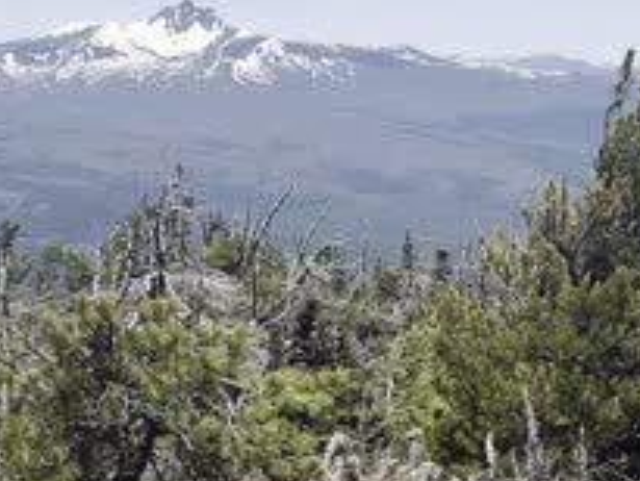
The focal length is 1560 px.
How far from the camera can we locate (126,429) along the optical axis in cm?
2273

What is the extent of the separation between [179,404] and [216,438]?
0.82m

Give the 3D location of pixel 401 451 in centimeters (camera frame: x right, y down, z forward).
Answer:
(138, 359, 2649)

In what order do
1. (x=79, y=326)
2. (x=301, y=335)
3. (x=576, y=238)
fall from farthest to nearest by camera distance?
(x=301, y=335) → (x=576, y=238) → (x=79, y=326)

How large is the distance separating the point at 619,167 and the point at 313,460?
9246 millimetres

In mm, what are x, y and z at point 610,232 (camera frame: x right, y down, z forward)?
(5217, -148, 27704)

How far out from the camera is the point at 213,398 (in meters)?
23.1

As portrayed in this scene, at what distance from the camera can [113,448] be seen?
2265 centimetres

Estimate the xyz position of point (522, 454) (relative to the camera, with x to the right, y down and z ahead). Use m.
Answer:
(3.23, 3.42, 24.66)

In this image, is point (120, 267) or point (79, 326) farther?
point (120, 267)

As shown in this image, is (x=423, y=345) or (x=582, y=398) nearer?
(x=582, y=398)

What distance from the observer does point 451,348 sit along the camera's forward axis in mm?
25344

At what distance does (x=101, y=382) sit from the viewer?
22732mm

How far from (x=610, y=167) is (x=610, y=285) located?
3.49m

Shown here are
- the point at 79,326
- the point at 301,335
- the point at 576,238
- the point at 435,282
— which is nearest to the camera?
the point at 79,326

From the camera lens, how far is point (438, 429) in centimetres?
2537

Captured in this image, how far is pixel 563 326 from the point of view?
25.6 metres

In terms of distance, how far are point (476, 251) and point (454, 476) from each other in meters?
10.6

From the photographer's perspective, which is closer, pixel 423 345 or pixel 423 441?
pixel 423 441

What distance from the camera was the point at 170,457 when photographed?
23687 millimetres

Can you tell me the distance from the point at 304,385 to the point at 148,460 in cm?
428

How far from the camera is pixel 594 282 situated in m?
27.5

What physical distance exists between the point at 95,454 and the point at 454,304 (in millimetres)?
6941
